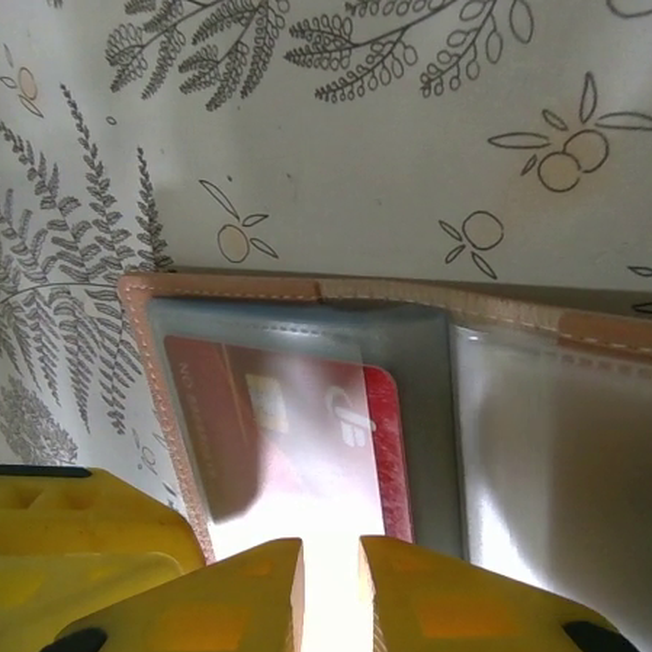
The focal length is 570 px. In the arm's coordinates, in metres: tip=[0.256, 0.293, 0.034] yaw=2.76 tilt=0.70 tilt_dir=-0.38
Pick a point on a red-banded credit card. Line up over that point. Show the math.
Red-banded credit card: at (294, 434)
Spot straight below the gripper: (371, 526)
Gap right in the picture ≈ -0.017 m
Gap up in the picture ≈ 0.014 m
Picture right, in the arm's axes = (cos(yaw), sin(yaw)) = (cos(2.76), sin(2.76)) = (-0.928, 0.372)
Picture up, in the arm's axes = (-sin(yaw), cos(yaw)) = (-0.372, -0.928)
Move = gap right × picture right + gap up × picture up = -0.017 × (-0.928, 0.372) + 0.014 × (-0.372, -0.928) = (0.011, -0.019) m
New position = tip + move = (0.256, 0.293) + (0.011, -0.019) = (0.267, 0.274) m
Distance to move = √(0.011² + (-0.019)²) = 0.022 m
Lined up already (within 0.02 m)? 0.022 ≥ 0.02, so no
